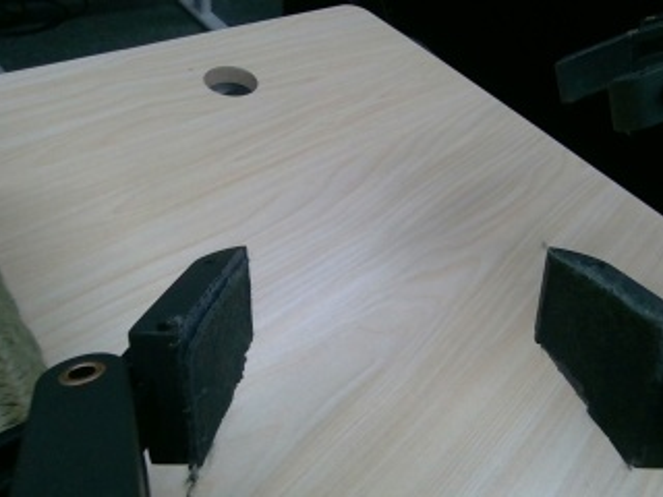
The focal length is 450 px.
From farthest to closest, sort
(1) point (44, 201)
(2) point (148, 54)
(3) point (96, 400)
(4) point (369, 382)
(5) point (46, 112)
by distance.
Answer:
(2) point (148, 54) > (5) point (46, 112) > (1) point (44, 201) > (4) point (369, 382) > (3) point (96, 400)

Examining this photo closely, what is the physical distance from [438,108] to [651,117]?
29.7 cm

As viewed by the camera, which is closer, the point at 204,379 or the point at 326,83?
the point at 204,379

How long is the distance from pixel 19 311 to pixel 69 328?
3.0cm

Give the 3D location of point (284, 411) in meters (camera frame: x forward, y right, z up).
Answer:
(0.251, -0.025, -0.090)

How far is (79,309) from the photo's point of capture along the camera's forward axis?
0.269 meters

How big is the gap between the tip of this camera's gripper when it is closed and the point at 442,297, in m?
0.217

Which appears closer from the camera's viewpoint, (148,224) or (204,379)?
(204,379)

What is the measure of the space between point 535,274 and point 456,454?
0.163 meters

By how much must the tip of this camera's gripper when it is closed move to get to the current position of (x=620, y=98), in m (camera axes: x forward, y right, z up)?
(0.076, 0.110, 0.073)

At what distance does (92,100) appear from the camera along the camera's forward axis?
0.379m

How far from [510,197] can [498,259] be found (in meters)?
0.080

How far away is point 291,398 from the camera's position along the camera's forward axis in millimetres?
256

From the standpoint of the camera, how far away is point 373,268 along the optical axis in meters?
0.323

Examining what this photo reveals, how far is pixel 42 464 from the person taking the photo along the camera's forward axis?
0.049 metres

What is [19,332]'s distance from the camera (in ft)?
0.736

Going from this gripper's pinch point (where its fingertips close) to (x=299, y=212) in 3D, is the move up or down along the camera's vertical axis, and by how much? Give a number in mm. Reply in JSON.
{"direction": "up", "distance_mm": 35}

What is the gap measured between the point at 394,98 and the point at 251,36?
0.170m

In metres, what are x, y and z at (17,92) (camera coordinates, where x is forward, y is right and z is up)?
(0.369, -0.249, 0.124)

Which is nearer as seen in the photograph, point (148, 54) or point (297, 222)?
point (297, 222)

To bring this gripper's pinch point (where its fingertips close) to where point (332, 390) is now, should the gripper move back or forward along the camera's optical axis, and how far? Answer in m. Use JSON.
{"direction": "forward", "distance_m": 0.151}

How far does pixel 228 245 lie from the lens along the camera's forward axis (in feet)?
1.028

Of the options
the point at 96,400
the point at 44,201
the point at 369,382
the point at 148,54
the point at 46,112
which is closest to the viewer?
the point at 96,400

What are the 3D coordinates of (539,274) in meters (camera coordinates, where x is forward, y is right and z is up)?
(0.348, 0.166, -0.021)

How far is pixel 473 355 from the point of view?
29.3 centimetres

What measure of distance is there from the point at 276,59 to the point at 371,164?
0.561 ft

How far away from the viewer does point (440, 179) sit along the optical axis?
397mm
